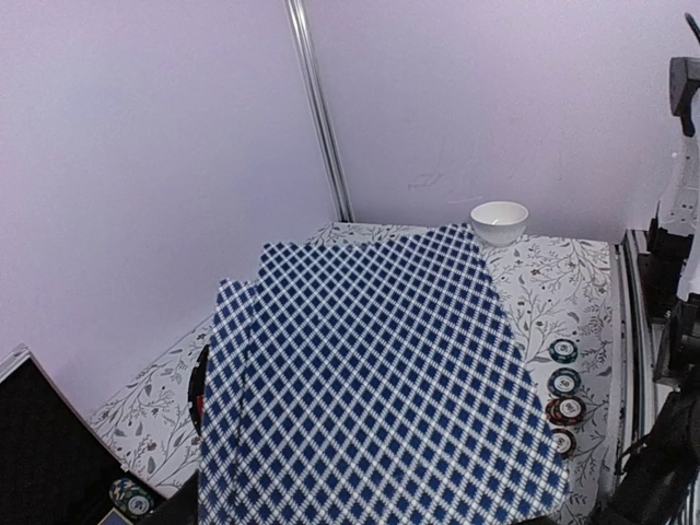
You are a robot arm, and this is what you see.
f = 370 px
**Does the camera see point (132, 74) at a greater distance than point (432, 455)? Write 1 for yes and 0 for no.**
1

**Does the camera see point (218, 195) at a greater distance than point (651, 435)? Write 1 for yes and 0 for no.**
1

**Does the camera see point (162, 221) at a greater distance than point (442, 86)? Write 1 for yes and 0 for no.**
0

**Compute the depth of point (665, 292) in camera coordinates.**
0.446 m

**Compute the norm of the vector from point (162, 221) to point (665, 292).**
0.870 m

